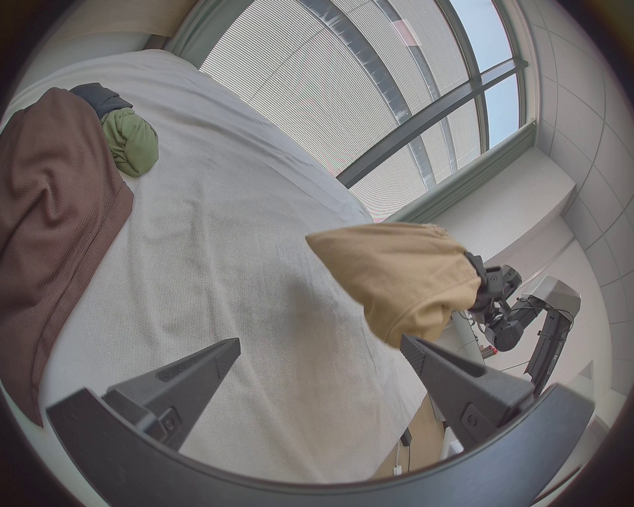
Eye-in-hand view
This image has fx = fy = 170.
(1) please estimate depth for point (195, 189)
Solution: Around 23.5 centimeters
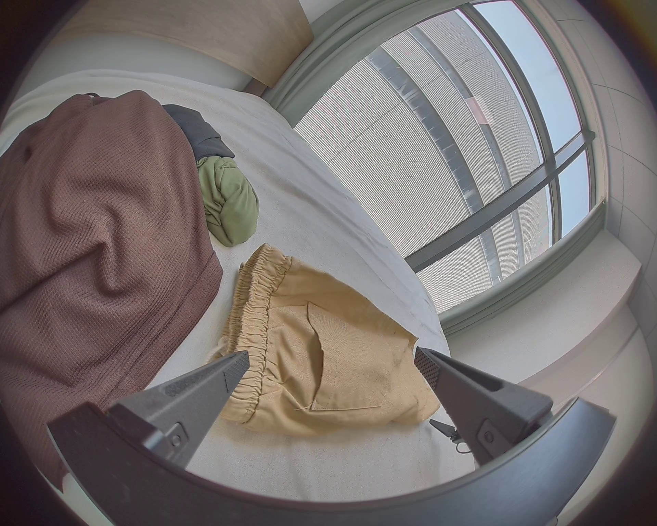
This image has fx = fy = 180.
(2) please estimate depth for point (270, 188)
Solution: Around 33.6 centimeters
